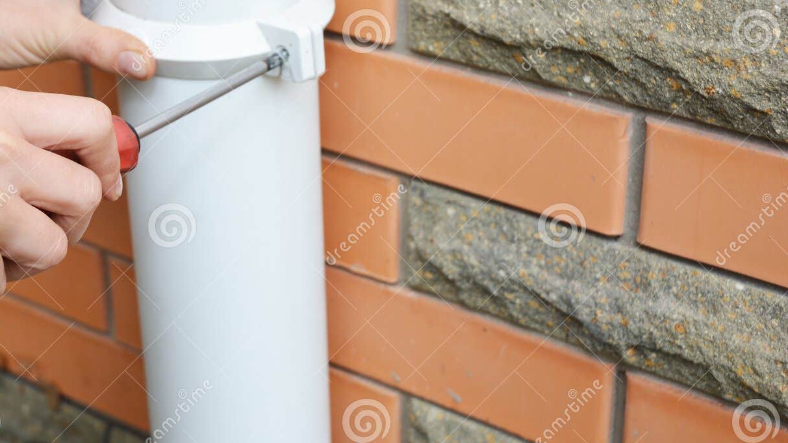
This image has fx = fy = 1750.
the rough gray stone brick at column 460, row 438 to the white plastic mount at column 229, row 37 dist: 30.1 cm.
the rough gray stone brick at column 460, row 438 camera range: 101.9 cm.
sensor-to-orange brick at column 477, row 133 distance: 93.6 cm.
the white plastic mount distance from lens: 86.7 cm.
